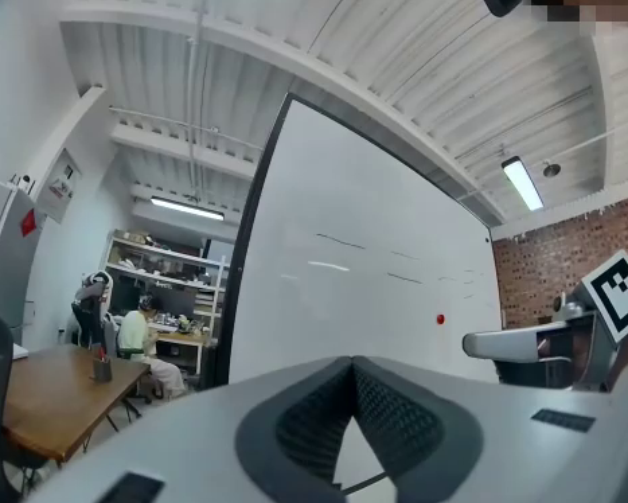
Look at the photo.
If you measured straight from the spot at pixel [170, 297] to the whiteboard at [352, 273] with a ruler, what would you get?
Estimated: 375 centimeters.
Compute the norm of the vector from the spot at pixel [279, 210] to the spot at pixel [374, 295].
30 centimeters
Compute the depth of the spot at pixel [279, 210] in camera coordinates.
Close to 42 centimeters.
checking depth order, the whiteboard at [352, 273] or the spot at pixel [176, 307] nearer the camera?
It looks like the whiteboard at [352, 273] is nearer.
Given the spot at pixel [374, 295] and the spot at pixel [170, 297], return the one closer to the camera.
Should be the spot at pixel [374, 295].
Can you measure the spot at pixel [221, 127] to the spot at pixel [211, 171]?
They're about 109 centimeters apart.
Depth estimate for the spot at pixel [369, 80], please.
Roughly 148 centimeters.
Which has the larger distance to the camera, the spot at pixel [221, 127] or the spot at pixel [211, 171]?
The spot at pixel [211, 171] is deeper.
